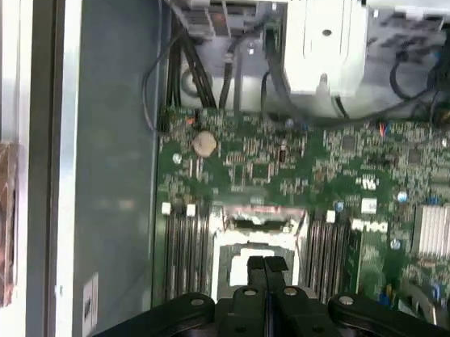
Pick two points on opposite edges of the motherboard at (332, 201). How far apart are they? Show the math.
Real size ≈ 15.4 cm
Edge pixels: (327, 299), (337, 127)
Size in the image = sqrt((337 - 327)^2 + (299 - 127)^2) = 172 px
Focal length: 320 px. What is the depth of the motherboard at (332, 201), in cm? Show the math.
Depth = focal length * real size / size in the image = 320 * 15.4 / 172 = 28.7 cm
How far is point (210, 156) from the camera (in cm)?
28.2
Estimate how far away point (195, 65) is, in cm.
28.4
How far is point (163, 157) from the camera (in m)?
0.282
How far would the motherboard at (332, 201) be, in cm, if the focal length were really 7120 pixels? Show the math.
Depth = focal length * real size / size in the image = 7120 * 15.4 / 172 = 637.5 cm
